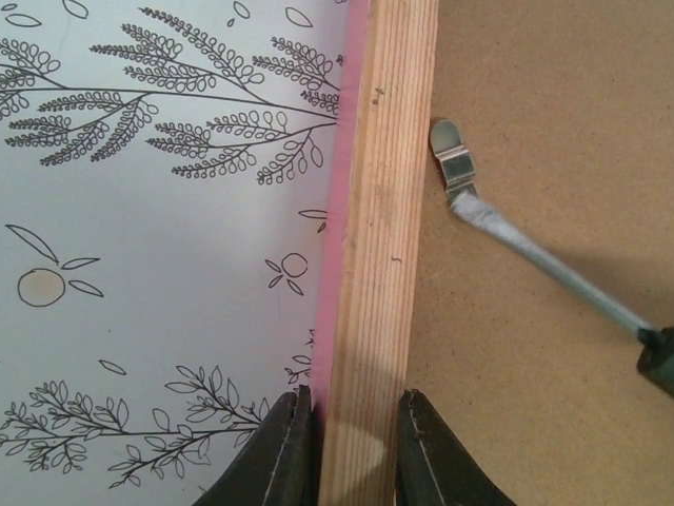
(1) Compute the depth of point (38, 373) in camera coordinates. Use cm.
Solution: 9.1 centimetres
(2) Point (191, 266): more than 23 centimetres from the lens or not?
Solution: No
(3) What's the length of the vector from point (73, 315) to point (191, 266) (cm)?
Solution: 2.5 centimetres
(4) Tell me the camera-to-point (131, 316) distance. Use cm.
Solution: 9.6 centimetres
